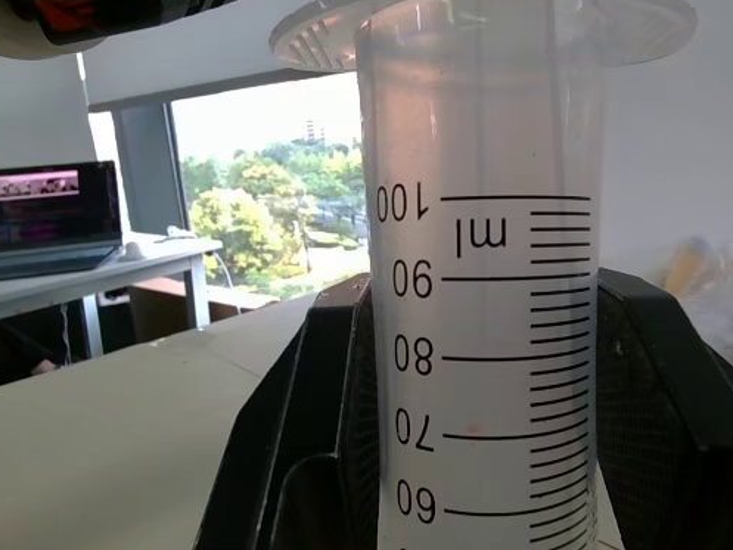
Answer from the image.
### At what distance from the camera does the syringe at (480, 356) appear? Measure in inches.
2.9

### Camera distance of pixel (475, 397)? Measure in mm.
74

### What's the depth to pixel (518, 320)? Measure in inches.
2.8

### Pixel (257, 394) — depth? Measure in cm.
6.7

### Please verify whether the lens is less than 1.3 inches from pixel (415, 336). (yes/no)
No.

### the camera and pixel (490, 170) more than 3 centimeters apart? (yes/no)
Yes.

